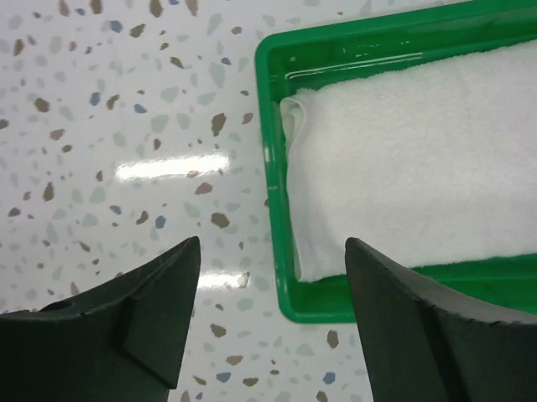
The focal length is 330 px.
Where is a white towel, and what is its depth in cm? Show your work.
Pixel: (419, 158)
Edge pixels: (406, 69), (429, 264)
Apparent size = √((429 - 406)² + (264 - 69)²) = 196 px
True size ≈ 17.7 cm
Distance from the camera = focal length · true size / apparent size = 330 · 17.7 / 196 = 29.8 cm
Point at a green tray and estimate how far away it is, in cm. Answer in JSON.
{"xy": [273, 126], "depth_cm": 27.5}
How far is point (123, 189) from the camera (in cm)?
37.4
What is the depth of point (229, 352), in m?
0.374
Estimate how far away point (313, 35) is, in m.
0.259
